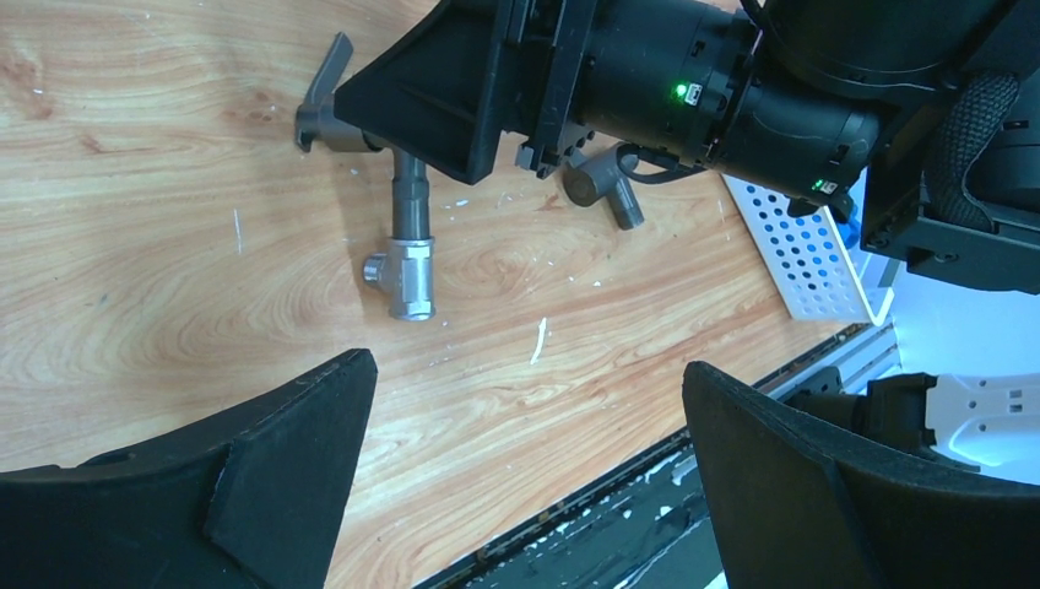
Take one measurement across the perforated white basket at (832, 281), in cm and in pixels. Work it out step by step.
Actual span ≈ 18.4 cm
Edge pixels: (734, 201), (881, 322)
Apparent span = √((881 − 734)² + (322 − 201)²) = 190 px
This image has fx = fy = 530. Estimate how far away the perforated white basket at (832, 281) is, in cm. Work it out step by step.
Distance = focal length × actual span ÷ apparent span = 530 × 18.4 ÷ 190 = 51.3 cm
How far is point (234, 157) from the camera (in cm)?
26.4
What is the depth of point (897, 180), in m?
0.18
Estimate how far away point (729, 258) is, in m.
0.52
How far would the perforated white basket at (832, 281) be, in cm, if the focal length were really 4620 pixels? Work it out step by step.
Distance = focal length × actual span ÷ apparent span = 4620 × 18.4 ÷ 190 = 447.4 cm
